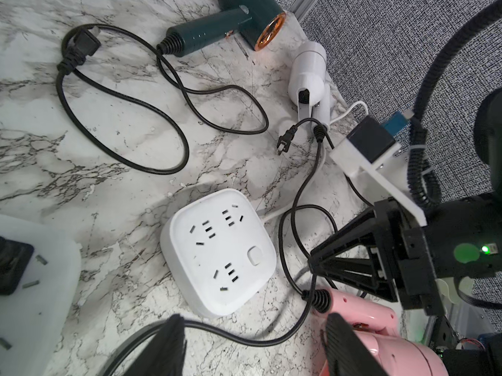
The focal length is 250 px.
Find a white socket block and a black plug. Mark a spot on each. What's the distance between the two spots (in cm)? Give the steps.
White socket block: pixel (217, 245), depth ≈ 22.2 cm
Black plug: pixel (284, 140), depth ≈ 37.2 cm
Difference in the image plane ≈ 13.8 cm
Depth difference = 37.2 - 22.2 = 15.0 cm
Total distance = sqrt(difference in the image plane^2 + depth difference^2) = sqrt(13.8^2 + 15.0^2) = 20.4 cm
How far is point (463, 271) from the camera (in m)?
0.19
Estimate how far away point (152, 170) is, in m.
0.24
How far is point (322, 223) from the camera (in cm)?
36.7
